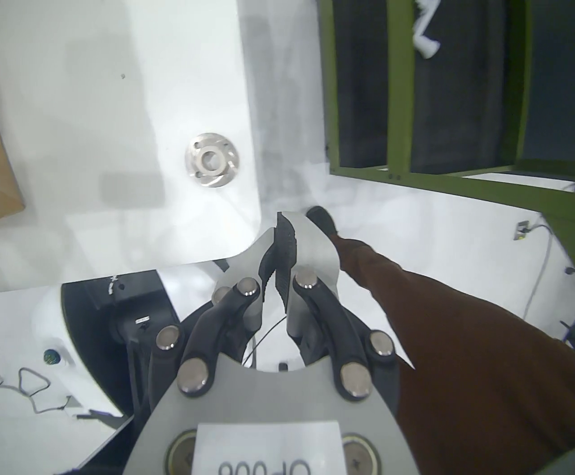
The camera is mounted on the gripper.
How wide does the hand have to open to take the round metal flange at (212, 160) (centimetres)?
Approx. 5.6 centimetres.
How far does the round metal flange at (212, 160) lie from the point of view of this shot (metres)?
Approx. 0.233 metres.
